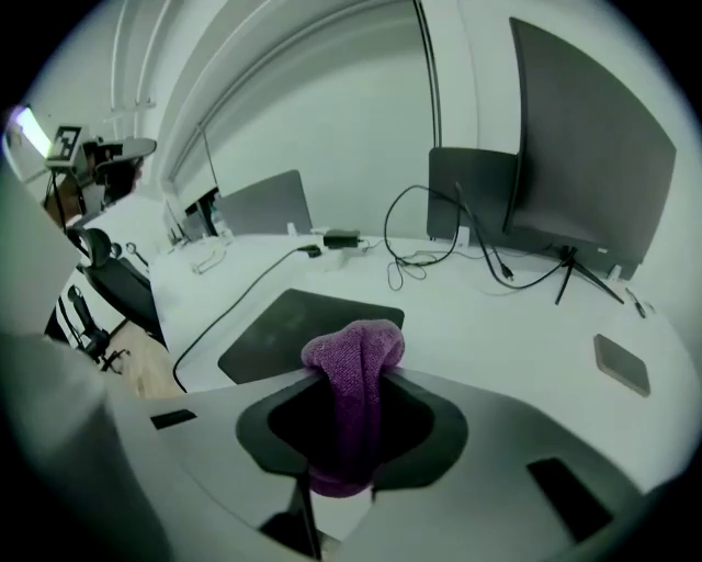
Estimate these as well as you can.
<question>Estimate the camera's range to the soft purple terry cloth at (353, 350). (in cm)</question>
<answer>about 9.4 centimeters</answer>
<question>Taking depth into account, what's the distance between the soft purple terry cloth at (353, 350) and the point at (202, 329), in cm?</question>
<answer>about 39.6 centimeters</answer>
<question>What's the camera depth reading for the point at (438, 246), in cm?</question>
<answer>about 44.3 centimeters</answer>
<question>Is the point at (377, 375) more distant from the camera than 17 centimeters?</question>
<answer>no</answer>
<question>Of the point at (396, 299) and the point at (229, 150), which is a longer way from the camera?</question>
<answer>the point at (229, 150)</answer>
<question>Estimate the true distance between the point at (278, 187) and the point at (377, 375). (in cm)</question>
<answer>about 72.4 centimeters</answer>
